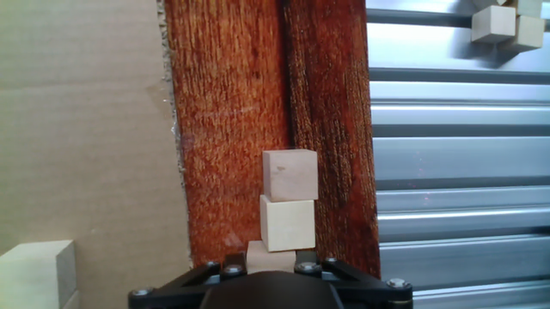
How far does the camera sit from the point at x=116, y=156? Tell me briefly.
In camera coordinates, the point at x=116, y=156 has a depth of 238 mm.
Depth reading at the point at x=502, y=213? Tell me briefly.
The point at x=502, y=213 has a depth from the camera of 300 mm.
is the point at x=425, y=19 further away than 200 mm from cam
Reply YES or NO.
YES
Give me the depth of the point at x=270, y=92. Tell me briefly.
From the lens, the point at x=270, y=92 is about 259 mm away.
depth of the point at x=457, y=32
Tell me briefly.
In this image, the depth of the point at x=457, y=32 is roughly 283 mm.
What is the depth value of the point at x=319, y=246? Tell me briefly.
The camera sees the point at x=319, y=246 at a depth of 273 mm.
Say the depth of the point at x=149, y=95. Tell me briefly.
The z-distance from the camera to the point at x=149, y=95 is 239 mm.
